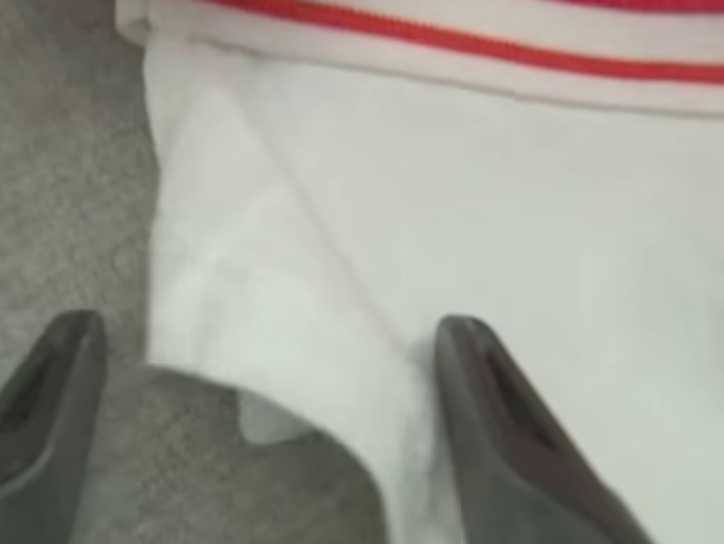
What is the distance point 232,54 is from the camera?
0.115m

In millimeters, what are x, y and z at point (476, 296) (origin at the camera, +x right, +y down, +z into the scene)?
(15, 3, 111)

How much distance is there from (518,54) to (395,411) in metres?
0.058

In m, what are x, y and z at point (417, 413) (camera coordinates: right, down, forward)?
(0.006, 0.017, 0.098)

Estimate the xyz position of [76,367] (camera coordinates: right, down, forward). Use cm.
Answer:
(-3.1, 1.0, 8.7)

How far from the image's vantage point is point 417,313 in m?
0.108

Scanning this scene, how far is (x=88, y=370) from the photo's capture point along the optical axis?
8.9cm

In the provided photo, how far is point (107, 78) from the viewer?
11.7 cm

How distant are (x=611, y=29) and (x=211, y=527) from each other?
90mm

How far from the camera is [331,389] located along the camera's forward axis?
9.3 centimetres

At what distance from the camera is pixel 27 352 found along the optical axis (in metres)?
0.094

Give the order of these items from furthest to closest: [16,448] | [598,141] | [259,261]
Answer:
1. [598,141]
2. [259,261]
3. [16,448]

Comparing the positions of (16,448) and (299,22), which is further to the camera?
(299,22)

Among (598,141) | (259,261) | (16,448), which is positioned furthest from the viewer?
(598,141)

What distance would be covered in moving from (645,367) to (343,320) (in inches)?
1.61

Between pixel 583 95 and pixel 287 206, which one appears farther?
pixel 583 95

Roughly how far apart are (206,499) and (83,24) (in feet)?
0.243

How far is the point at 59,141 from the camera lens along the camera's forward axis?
110 mm

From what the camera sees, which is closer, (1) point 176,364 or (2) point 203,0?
(1) point 176,364

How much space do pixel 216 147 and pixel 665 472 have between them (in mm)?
69

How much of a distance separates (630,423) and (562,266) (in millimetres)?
22

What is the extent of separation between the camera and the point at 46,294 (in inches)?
3.85

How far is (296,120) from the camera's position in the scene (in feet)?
0.376
